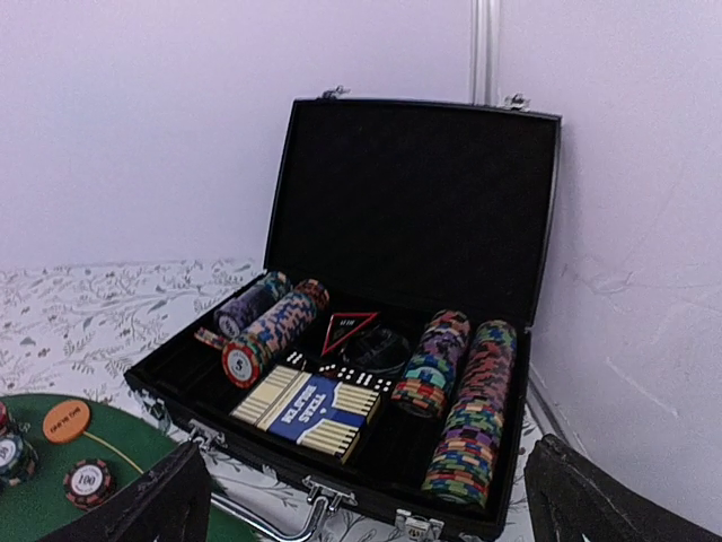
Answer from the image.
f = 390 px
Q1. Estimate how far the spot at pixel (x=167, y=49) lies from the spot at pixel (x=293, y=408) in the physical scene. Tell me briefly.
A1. Around 47.0 cm, point to point.

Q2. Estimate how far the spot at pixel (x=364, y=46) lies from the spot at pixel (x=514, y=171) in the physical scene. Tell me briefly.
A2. Estimated: 26.0 cm.

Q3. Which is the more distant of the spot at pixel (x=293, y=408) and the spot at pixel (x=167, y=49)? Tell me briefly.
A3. The spot at pixel (x=167, y=49).

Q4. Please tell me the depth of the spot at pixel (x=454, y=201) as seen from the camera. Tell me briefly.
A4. 35.3 cm from the camera.

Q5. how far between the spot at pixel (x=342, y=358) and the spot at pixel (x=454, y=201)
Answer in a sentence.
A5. It's about 17.7 cm.

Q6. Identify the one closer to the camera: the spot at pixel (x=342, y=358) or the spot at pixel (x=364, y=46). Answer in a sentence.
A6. It looks like the spot at pixel (x=342, y=358) is nearer.

